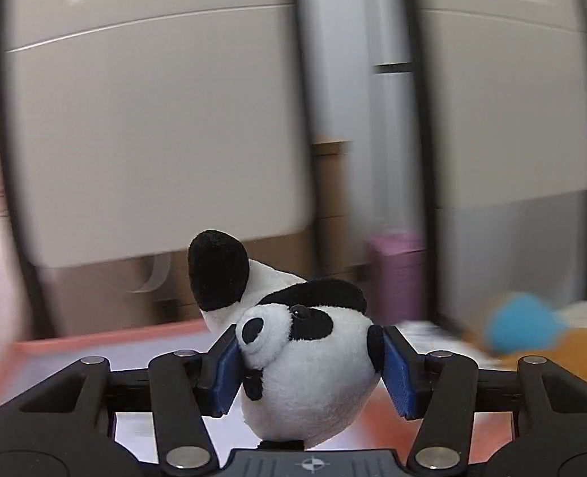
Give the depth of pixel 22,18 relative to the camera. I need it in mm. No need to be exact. 320
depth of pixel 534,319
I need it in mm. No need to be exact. 349
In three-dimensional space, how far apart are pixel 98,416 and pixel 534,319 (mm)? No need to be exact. 384
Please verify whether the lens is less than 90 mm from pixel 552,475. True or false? true
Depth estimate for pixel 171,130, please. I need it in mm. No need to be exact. 380
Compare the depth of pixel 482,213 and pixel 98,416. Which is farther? pixel 482,213
